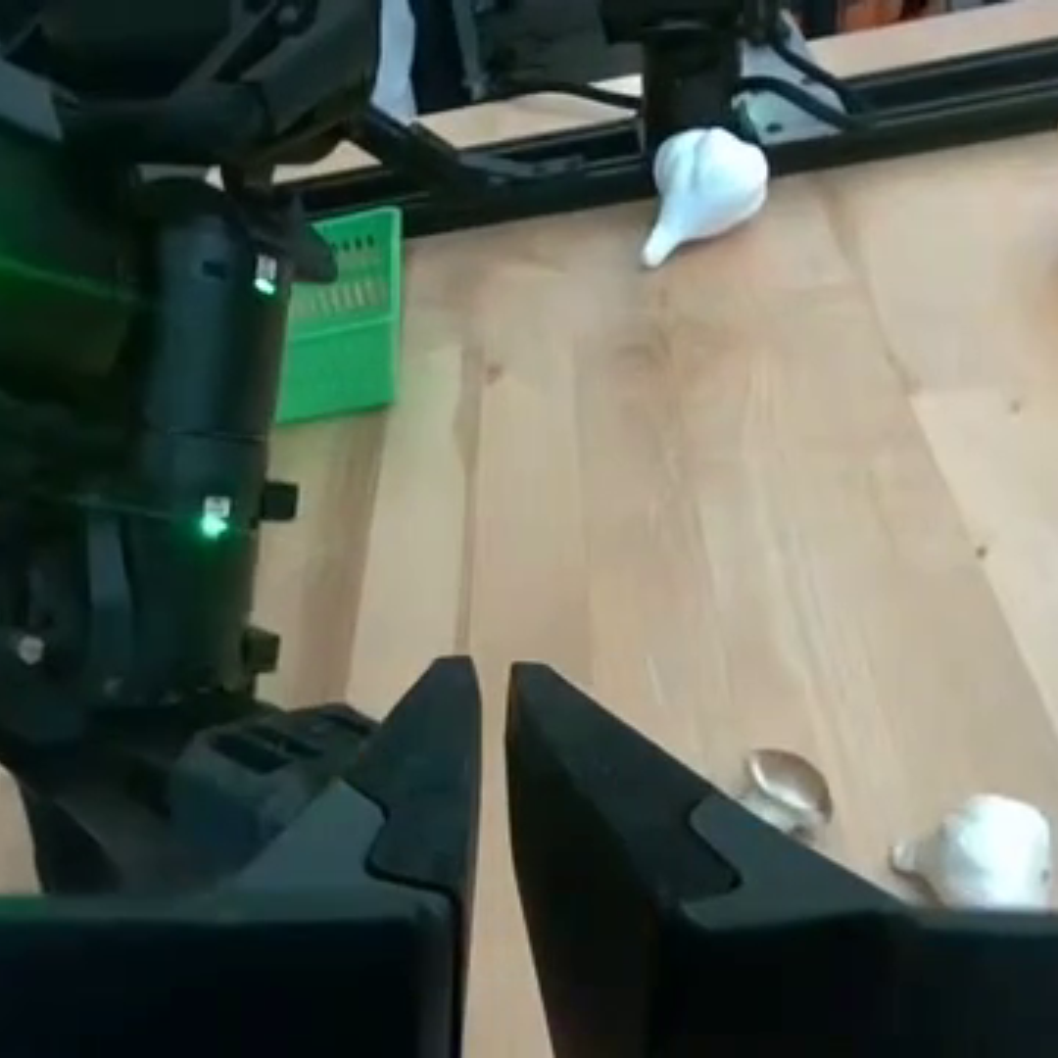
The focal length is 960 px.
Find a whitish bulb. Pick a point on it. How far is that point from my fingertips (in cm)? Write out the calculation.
Where the fingertips would meet: at (503, 696), depth ≈ 10.9 cm
Whitish bulb: at (709, 166), depth ≈ 49.1 cm
Forward = object depth − fingertip depth = 49.1 − 10.9 = 38.2 cm
Right of the fingertips ≈ 14.4 cm
Down from the fingertips ≈ -20.9 cm
Straight-line distance = √(forward² + right² + down²) = √(38.2² + 14.4² + (-20.9)²) = 45.9 cm
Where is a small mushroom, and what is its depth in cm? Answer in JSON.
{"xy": [789, 789], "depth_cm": 28.0}
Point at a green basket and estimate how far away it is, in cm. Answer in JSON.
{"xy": [330, 351], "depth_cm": 45.7}
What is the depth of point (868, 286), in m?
0.466
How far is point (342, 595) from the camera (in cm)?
40.4
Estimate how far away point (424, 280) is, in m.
0.568
